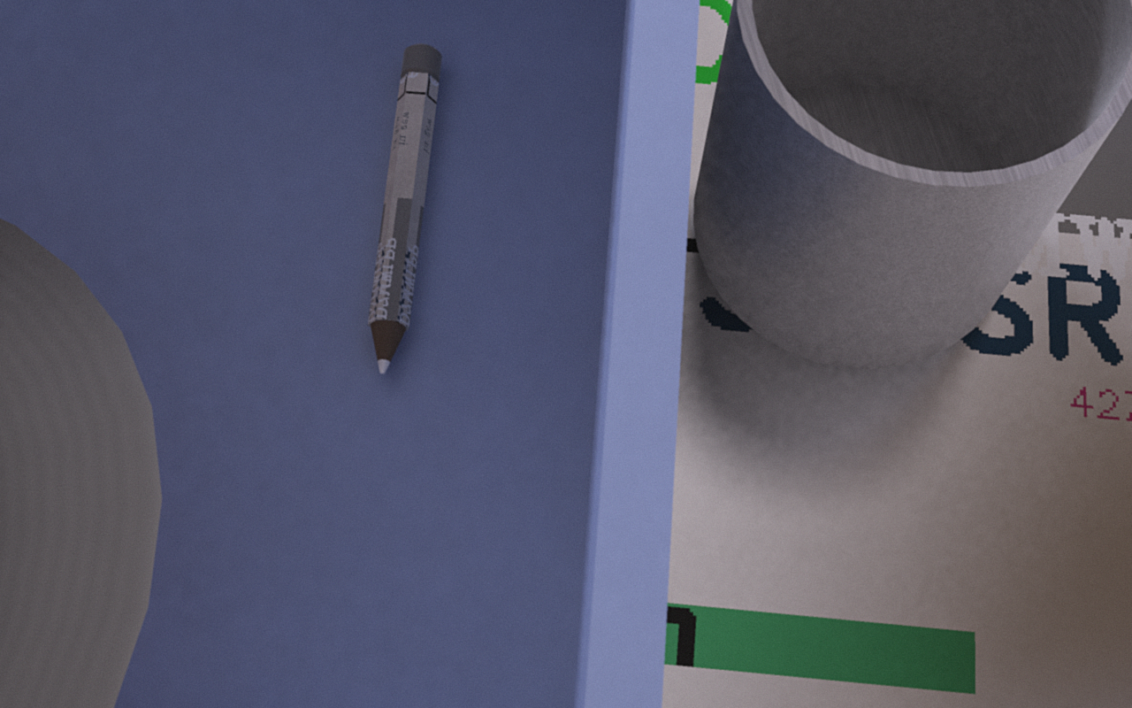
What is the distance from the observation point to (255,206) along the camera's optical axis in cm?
37.8

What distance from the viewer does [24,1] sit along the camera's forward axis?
400 mm

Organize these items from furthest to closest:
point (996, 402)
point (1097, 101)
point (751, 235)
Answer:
1. point (996, 402)
2. point (751, 235)
3. point (1097, 101)

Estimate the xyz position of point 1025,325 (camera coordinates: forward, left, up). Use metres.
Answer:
(0.373, -0.112, 0.007)

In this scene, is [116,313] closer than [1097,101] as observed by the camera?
No

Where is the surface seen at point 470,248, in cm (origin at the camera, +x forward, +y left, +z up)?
(37.5, 2.4, 2.6)

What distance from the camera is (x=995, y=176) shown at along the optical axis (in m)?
0.28

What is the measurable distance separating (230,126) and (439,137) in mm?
53

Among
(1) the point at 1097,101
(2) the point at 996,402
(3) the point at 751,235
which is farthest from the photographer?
(2) the point at 996,402

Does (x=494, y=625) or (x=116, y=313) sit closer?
(x=494, y=625)

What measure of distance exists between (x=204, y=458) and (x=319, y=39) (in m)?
0.12

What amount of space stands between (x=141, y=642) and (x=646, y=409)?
0.20m

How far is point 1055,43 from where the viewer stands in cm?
33.6

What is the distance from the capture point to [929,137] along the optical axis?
1.272 ft

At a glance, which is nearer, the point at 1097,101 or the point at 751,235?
the point at 1097,101

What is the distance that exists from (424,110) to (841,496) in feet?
0.45

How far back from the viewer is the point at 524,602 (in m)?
0.34

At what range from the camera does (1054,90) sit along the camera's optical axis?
1.121ft

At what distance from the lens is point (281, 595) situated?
13.46 inches

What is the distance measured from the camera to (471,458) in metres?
0.35

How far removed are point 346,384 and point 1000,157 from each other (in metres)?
0.17

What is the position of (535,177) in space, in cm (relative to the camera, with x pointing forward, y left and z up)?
(38.3, 0.8, 4.4)

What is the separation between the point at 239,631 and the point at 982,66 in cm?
21.7
